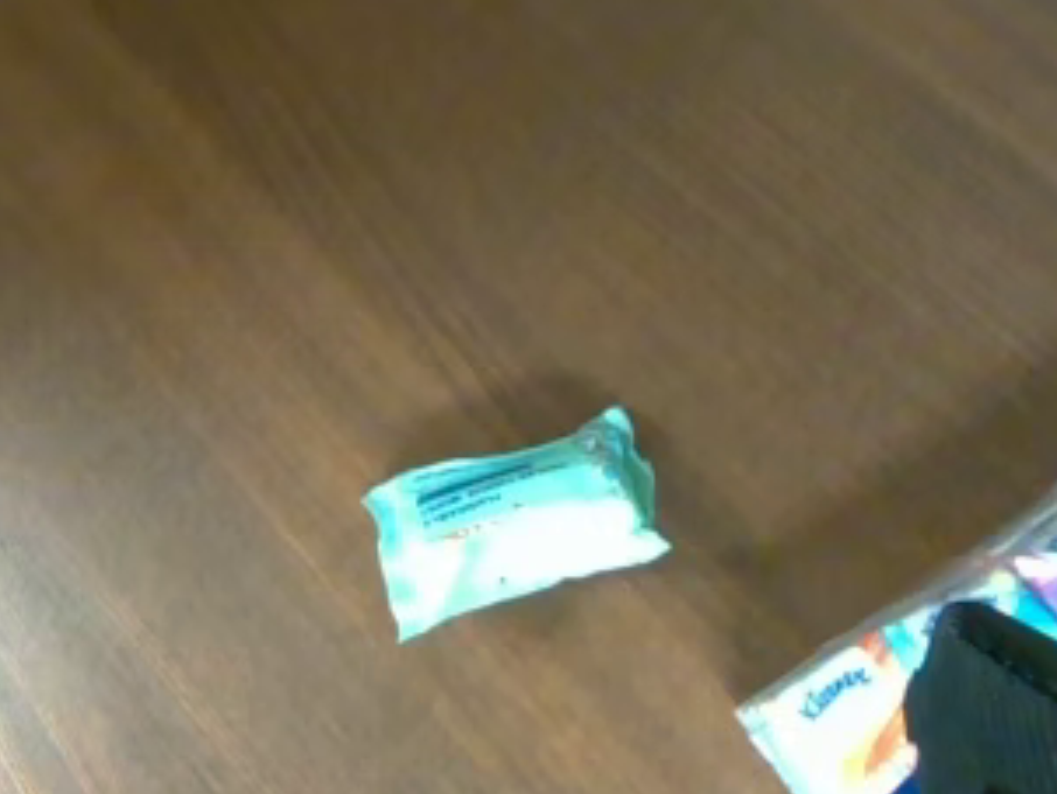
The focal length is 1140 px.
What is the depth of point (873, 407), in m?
0.496
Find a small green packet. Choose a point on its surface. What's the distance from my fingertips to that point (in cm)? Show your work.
Where the fingertips would meet: at (351, 675), depth ≈ 9.5 cm
Small green packet: at (505, 526), depth ≈ 45.1 cm
Ahead = object depth − fingertip depth = 45.1 − 9.5 = 35.6 cm
Right of the fingertips ≈ 5.7 cm
Down from the fingertips ≈ 6.7 cm
Straight-line distance = √(ahead² + right² + down²) = √(35.6² + 5.7² + 6.7²) = 36.7 cm
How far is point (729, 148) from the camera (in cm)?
55.2
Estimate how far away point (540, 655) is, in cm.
47.0
